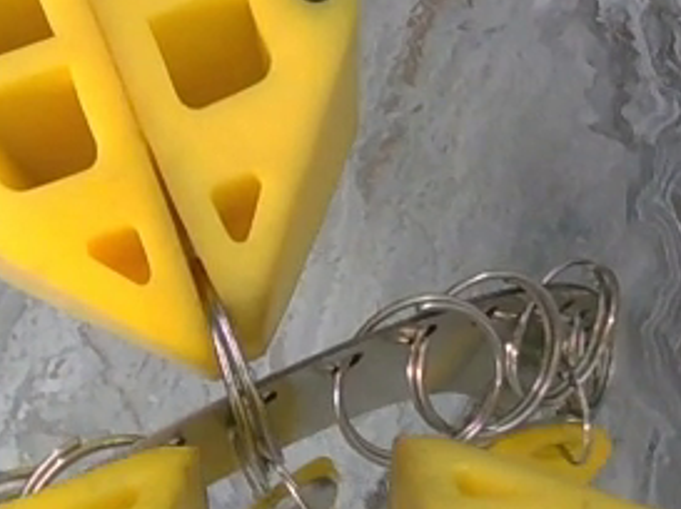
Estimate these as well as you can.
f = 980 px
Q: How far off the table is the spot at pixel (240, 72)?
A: It's 0.199 m up.
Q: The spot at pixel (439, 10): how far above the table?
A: It's 0.000 m up.
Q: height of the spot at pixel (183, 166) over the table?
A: It's 0.201 m up.
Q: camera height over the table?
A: It's 0.278 m up.
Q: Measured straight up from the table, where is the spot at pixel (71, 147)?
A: It's 0.194 m up.
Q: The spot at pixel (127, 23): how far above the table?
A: Its height is 0.209 m.
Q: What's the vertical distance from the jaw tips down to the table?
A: The drop is 0.182 m.
